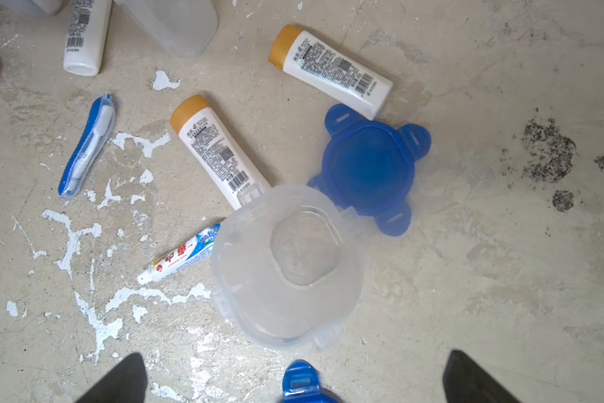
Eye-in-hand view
Expressed in the hand's own frame, the displacement to the bottle located at (92, 0) is 0.214 meters to the left, 0.109 meters up and 0.314 meters forward.
The straight-line distance between the gripper tips and the toothpaste tube located at (197, 250) is 0.223 meters.
The Euclidean distance from the gripper fingertips to the blue lid located at (370, 157) is 0.232 meters.
